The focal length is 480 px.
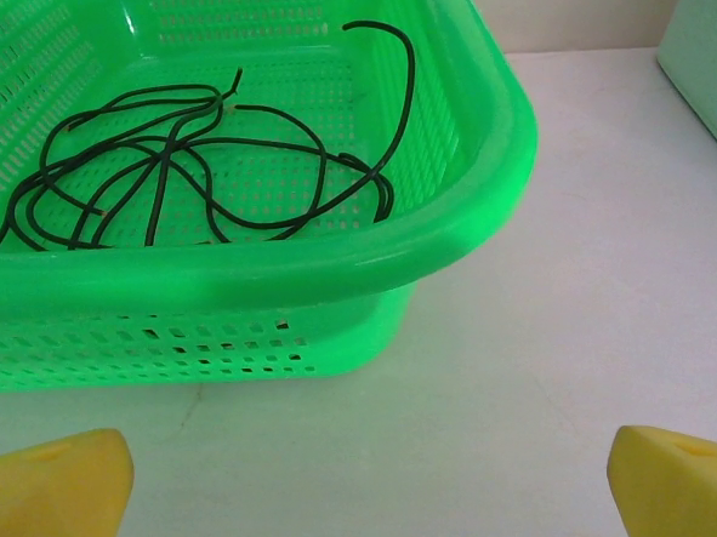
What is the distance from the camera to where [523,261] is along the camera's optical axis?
0.221 m

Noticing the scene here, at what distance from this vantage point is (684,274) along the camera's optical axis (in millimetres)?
211

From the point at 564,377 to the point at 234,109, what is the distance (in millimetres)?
262

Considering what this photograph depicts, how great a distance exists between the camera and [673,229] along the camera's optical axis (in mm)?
232

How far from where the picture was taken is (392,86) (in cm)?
26.9

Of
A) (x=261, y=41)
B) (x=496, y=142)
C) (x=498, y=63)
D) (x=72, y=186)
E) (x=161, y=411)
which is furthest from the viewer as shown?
(x=261, y=41)

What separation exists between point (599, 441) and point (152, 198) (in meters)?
0.237

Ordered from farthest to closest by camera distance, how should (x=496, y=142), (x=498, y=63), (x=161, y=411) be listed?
(x=161, y=411), (x=498, y=63), (x=496, y=142)

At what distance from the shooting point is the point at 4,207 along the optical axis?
0.813 feet

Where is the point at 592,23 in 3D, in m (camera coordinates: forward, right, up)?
(0.409, 0.202, 0.211)

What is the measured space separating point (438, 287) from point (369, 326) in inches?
2.94

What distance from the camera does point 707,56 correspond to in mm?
290

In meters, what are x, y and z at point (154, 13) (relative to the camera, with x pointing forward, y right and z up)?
(0.371, -0.159, 0.198)

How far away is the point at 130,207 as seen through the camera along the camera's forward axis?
0.252 m

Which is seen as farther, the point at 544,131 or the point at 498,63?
the point at 544,131

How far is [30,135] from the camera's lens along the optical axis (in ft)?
0.913

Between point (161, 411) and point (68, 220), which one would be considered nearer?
point (161, 411)

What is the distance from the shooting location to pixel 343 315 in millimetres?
130

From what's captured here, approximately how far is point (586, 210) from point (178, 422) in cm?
21.4

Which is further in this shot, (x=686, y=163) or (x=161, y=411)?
(x=686, y=163)

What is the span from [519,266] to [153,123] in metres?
0.246

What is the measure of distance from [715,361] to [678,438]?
0.126 metres

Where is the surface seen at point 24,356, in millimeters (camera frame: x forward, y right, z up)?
(141, -100, -27)
